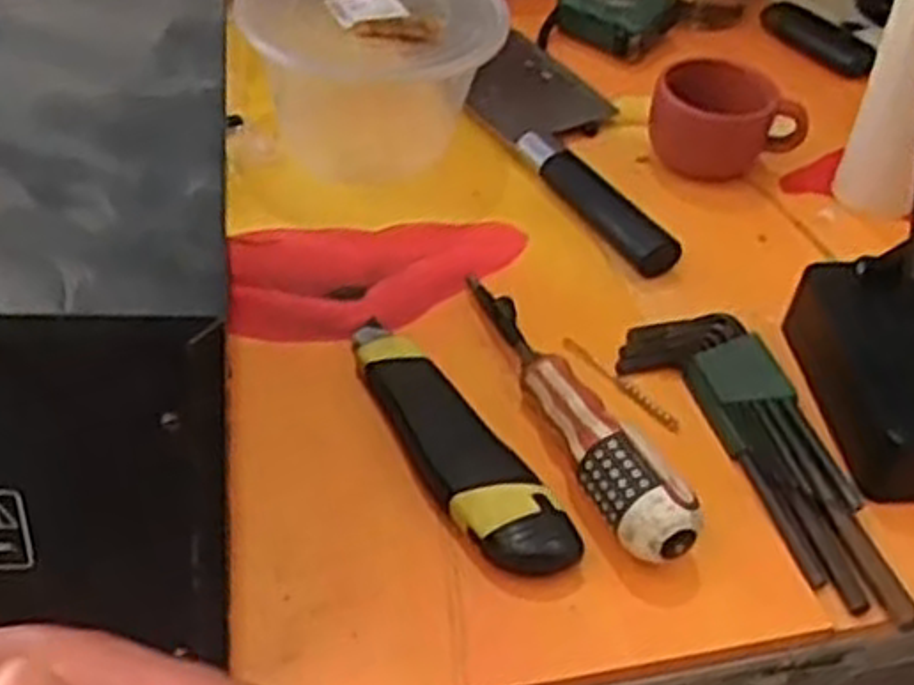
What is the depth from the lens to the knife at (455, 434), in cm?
52.1
